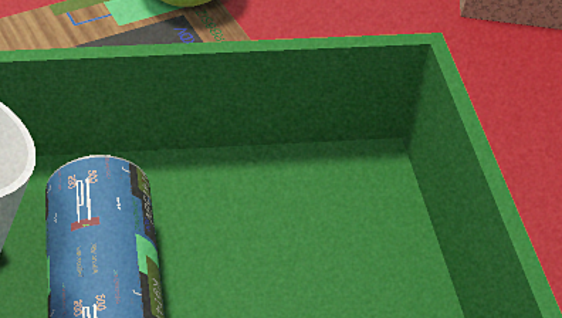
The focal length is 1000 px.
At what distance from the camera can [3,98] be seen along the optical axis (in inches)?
19.91

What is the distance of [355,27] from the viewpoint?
654mm

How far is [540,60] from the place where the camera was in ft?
2.14

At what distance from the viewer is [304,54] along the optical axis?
1.710ft

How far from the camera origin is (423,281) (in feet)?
1.70
